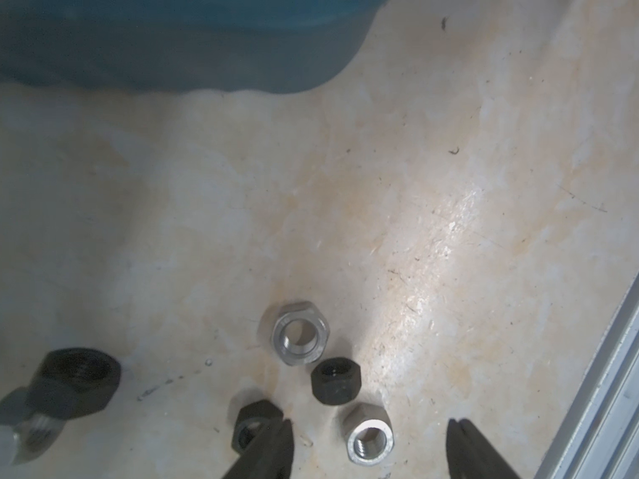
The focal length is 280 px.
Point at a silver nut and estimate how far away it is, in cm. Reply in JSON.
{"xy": [367, 424], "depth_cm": 13.2}
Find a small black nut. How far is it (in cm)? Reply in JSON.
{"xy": [260, 412], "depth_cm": 12.5}
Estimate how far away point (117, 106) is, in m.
0.105
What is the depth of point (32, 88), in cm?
9.9
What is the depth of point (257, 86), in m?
0.109
